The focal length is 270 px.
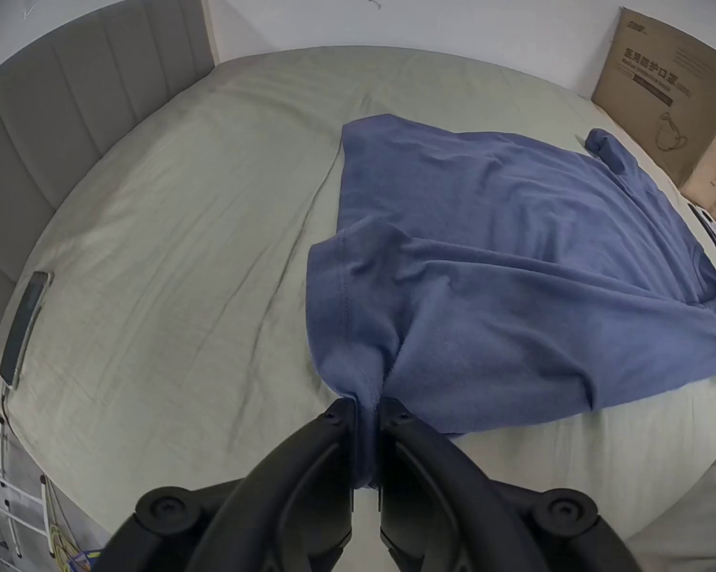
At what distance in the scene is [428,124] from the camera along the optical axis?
332 mm

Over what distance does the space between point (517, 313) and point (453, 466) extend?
0.448 ft

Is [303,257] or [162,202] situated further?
[162,202]

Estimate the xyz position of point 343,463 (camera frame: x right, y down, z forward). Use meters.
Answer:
(-0.005, 0.058, 0.077)

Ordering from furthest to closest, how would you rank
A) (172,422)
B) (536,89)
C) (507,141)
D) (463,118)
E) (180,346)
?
(536,89), (463,118), (507,141), (180,346), (172,422)

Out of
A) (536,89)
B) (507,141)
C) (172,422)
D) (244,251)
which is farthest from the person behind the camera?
(536,89)

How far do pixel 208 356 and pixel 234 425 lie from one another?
52 millimetres

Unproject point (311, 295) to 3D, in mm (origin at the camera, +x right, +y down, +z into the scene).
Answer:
(-31, 6, 177)

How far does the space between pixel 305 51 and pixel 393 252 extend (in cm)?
87.5

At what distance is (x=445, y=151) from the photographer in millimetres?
267

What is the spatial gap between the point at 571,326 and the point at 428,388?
11.9cm

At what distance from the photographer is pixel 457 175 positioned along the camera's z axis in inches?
9.65

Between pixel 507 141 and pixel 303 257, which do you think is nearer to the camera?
pixel 303 257

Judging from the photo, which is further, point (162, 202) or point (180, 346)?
point (162, 202)

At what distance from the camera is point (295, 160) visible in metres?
0.280

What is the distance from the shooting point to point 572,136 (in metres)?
0.372

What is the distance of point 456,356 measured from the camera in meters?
0.148

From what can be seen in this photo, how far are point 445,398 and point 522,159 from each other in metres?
0.302

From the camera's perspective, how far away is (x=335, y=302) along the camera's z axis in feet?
0.556

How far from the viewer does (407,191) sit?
0.238 meters

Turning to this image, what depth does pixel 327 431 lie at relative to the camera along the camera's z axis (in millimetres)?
82

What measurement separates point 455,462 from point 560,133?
584 millimetres

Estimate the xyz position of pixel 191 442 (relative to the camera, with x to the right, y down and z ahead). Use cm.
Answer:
(-10.9, 10.1, 13.6)
